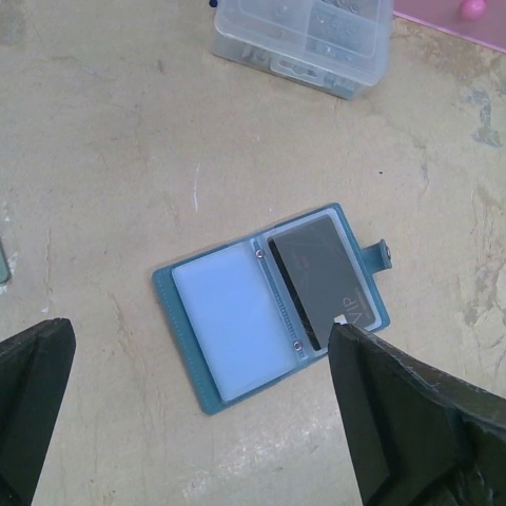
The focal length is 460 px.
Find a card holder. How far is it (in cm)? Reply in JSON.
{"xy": [237, 320], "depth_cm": 31.4}
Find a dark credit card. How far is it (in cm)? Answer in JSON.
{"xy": [308, 250], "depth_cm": 33.4}
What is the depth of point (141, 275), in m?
0.315
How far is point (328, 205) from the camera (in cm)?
35.8
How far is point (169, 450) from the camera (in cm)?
30.0
